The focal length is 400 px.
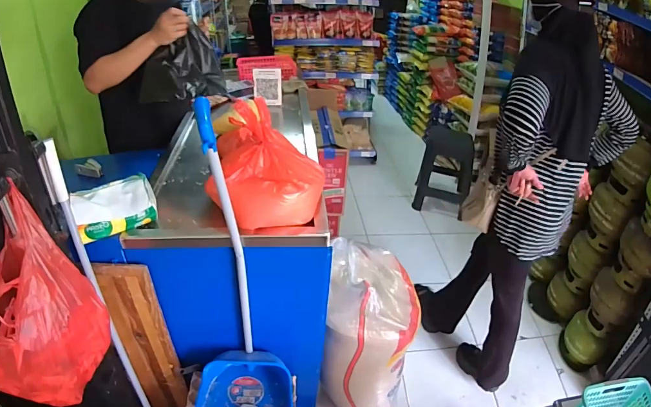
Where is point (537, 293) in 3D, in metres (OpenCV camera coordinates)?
(1.133, 0.407, 1.825)

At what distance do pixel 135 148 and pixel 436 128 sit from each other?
2.113 meters

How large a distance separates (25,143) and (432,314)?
5.253ft

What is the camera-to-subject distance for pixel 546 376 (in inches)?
56.60

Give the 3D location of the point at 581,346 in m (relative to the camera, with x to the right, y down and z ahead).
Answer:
(1.191, 0.558, 1.428)

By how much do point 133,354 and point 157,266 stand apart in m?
0.340

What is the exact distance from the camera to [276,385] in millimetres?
980

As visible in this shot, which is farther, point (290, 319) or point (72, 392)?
point (290, 319)

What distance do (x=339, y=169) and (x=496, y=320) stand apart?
861mm

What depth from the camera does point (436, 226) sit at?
7.560 feet

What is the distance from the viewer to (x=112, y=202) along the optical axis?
2.611 feet

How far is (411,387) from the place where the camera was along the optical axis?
4.706 feet

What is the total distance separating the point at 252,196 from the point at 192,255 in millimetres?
189

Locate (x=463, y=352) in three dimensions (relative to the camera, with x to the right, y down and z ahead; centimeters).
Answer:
(60.2, 58.6, 150.2)

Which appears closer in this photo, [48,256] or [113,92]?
[48,256]

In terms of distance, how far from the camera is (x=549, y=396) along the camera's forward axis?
1343 millimetres

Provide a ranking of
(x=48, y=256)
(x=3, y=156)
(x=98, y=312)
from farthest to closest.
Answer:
1. (x=98, y=312)
2. (x=48, y=256)
3. (x=3, y=156)

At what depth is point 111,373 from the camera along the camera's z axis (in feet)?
2.811

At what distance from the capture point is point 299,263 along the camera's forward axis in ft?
2.795

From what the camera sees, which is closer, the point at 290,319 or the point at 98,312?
the point at 98,312

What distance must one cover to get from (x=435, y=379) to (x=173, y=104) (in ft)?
4.609

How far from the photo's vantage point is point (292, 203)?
803mm

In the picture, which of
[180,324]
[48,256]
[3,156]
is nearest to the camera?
[3,156]
